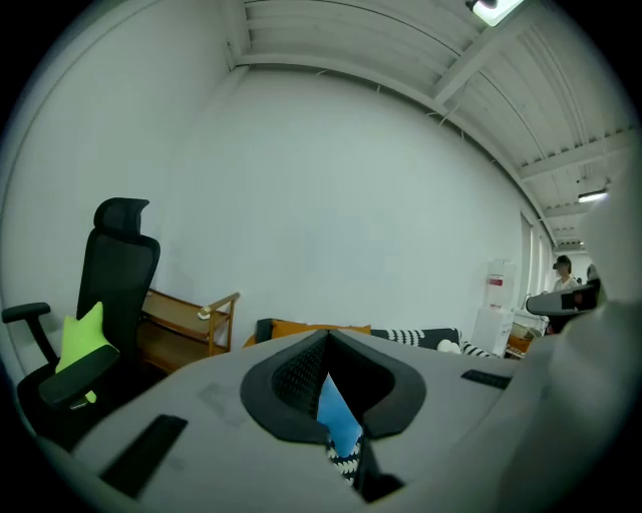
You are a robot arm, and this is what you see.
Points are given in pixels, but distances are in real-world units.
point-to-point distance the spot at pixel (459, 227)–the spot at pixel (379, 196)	81.0 centimetres.
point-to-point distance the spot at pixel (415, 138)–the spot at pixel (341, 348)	163.7 centimetres.
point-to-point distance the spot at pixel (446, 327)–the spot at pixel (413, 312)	42.1 centimetres.
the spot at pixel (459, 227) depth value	103.8 centimetres.
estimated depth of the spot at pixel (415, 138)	101.2 centimetres.
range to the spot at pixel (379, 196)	93.6 centimetres.
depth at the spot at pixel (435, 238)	99.1 centimetres.
